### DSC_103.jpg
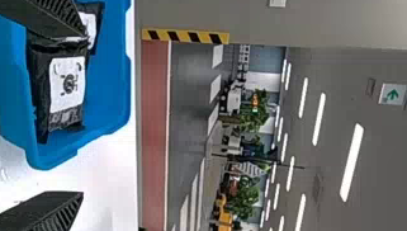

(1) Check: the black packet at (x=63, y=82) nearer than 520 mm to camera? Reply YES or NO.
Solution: YES
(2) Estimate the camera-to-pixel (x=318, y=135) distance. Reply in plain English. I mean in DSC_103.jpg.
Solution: That's 6626 mm.
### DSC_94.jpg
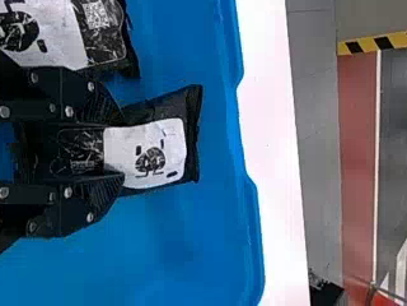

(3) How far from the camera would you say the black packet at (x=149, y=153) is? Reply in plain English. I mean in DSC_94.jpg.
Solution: 198 mm from the camera.
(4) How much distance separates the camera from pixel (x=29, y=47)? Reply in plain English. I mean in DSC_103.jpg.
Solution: Estimated at 293 mm.
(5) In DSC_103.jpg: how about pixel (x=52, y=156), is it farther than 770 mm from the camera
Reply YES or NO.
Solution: NO
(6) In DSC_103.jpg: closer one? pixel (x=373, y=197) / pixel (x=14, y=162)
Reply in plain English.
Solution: That's pixel (x=14, y=162).
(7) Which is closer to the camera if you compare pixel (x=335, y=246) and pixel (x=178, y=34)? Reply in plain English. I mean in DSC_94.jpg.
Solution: Pixel (x=178, y=34) sits closer.
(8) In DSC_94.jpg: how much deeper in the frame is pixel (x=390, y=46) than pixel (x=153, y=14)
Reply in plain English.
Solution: Roughly 1535 mm.
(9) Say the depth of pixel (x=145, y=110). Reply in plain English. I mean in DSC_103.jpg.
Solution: Depth: 2946 mm.
